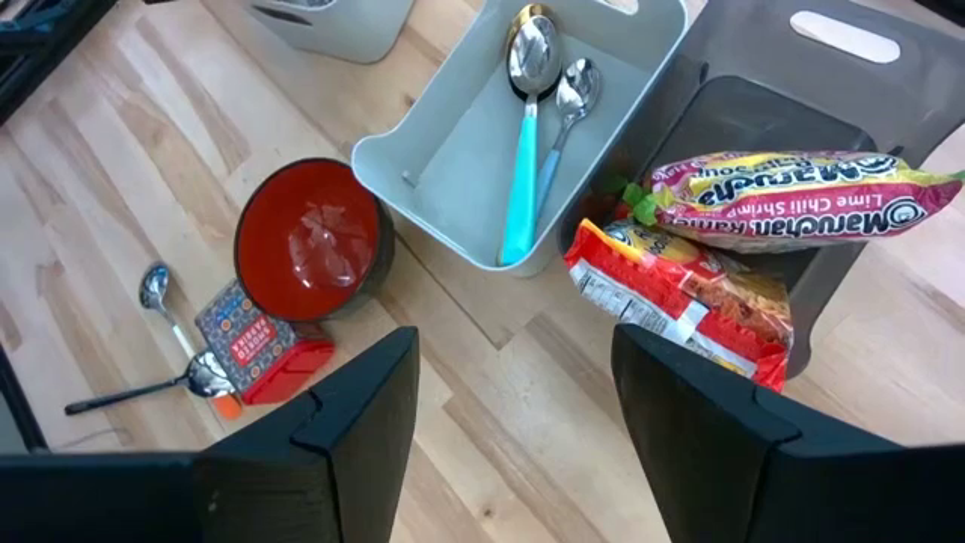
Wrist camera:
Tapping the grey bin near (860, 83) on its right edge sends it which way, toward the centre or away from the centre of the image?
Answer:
toward the centre
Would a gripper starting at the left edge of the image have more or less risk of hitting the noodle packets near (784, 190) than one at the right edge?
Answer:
less
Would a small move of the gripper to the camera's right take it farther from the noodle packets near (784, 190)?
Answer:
no
